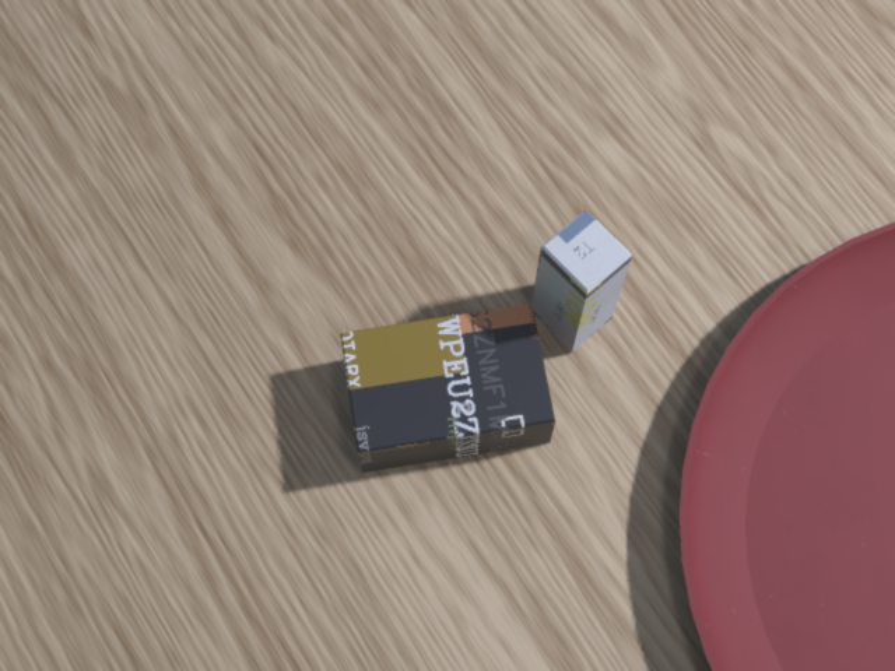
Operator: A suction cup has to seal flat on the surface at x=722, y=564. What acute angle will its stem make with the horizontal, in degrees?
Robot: around 62°
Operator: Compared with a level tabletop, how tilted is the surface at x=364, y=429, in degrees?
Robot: around 1°
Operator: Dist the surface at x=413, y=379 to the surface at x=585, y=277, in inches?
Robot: around 3 inches
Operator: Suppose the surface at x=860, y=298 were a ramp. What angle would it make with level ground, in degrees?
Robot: around 26°
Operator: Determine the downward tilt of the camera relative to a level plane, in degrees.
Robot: around 70°
